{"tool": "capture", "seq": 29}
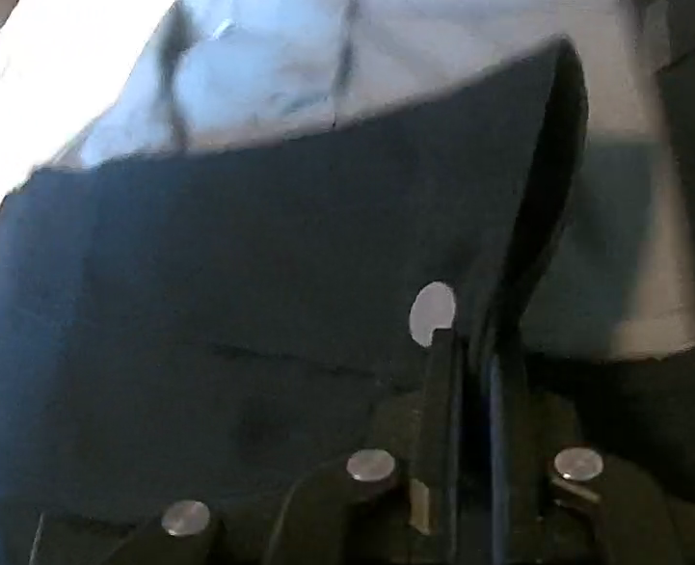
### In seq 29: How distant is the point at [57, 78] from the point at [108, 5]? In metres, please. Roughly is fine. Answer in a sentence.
The distance from the point at [108, 5] to the point at [57, 78] is 0.11m.

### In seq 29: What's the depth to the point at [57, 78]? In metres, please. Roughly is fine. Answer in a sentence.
The point at [57, 78] sits 0.63m from the camera.

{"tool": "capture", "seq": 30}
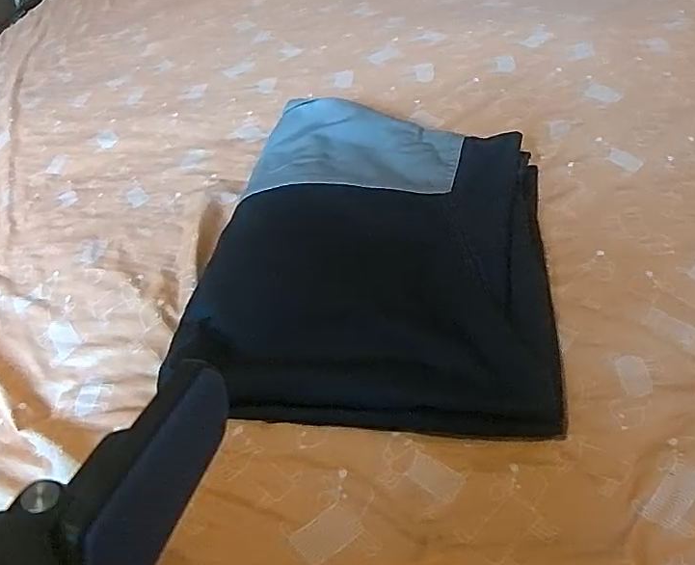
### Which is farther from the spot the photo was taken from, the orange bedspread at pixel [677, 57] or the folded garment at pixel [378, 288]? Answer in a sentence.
In terms of distance to the camera, between the orange bedspread at pixel [677, 57] and the folded garment at pixel [378, 288] the larger belongs to the orange bedspread.

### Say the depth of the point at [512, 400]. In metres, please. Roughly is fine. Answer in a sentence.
From the lens, the point at [512, 400] is about 0.34m away.

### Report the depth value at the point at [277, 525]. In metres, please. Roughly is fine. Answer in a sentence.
The distance between the lens and the point at [277, 525] is 0.32m.

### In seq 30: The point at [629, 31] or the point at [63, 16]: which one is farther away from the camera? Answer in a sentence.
Between the point at [629, 31] and the point at [63, 16], the object deeper in the scene is the point at [63, 16].

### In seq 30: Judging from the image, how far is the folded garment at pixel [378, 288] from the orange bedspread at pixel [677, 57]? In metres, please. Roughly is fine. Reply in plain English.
Straight-line distance, the folded garment at pixel [378, 288] to the orange bedspread at pixel [677, 57]: 0.47m.

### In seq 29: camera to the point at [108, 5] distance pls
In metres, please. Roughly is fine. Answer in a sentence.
Looking through the camera, the point at [108, 5] is about 0.63m away.

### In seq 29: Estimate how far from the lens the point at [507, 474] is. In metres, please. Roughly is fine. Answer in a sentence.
From the lens, the point at [507, 474] is about 0.09m away.

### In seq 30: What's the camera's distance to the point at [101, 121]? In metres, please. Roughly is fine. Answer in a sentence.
The image puts the point at [101, 121] at a depth of 0.71m.

